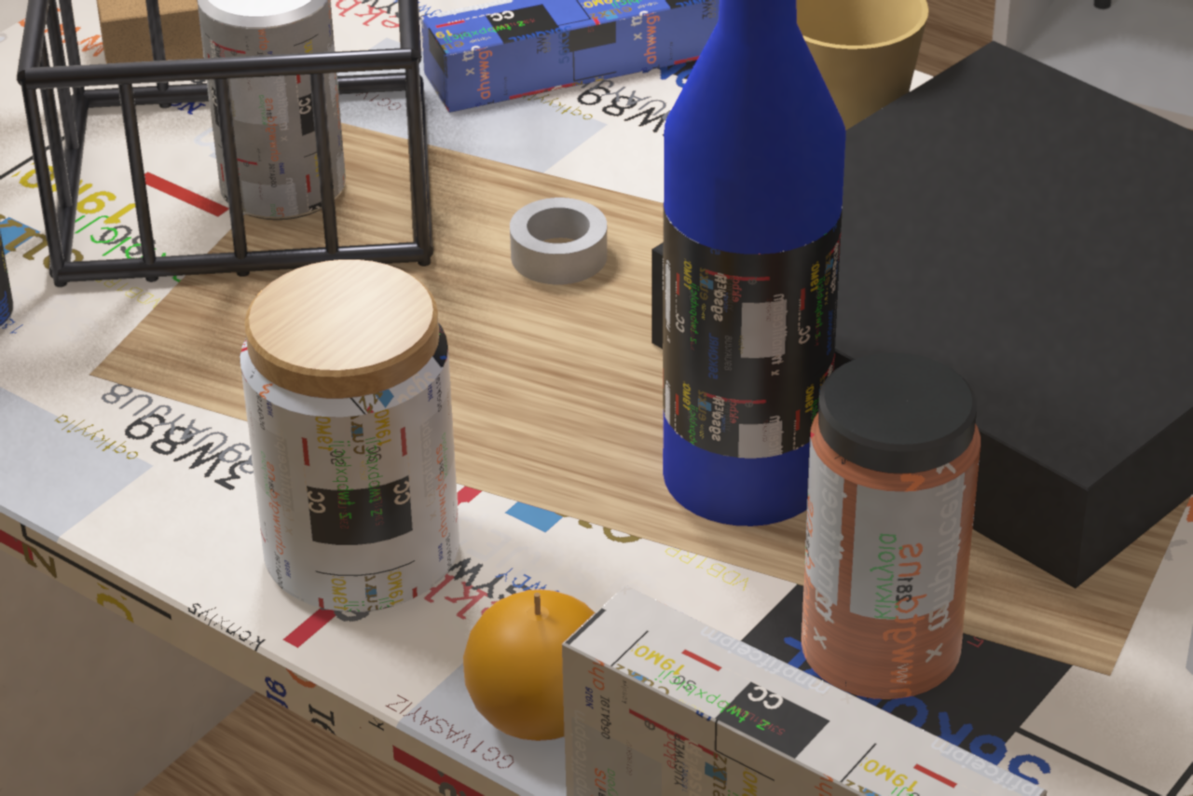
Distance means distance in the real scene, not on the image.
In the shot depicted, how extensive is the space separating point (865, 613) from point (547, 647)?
0.130 meters

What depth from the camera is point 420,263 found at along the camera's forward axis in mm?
1400

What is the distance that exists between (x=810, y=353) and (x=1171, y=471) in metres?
0.173

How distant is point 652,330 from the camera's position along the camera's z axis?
134.2 centimetres

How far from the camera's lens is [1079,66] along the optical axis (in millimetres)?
2391

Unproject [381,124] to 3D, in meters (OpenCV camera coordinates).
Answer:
(-0.117, -0.149, 1.505)

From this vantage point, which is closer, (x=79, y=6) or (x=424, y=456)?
(x=424, y=456)

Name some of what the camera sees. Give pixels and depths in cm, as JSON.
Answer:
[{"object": "box", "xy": [555, 45], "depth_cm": 151.1}]

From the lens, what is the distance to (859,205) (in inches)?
52.64

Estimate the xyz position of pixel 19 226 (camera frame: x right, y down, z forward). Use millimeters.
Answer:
(-299, -89, 1434)

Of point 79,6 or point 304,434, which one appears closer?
point 304,434

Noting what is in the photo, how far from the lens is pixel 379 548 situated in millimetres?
1174

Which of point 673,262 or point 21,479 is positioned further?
point 21,479

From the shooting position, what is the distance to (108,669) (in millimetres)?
1901

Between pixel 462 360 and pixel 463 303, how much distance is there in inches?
1.81

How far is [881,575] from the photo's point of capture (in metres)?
1.105

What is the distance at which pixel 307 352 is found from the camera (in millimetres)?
1128

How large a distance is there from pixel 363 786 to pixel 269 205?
67.7 centimetres
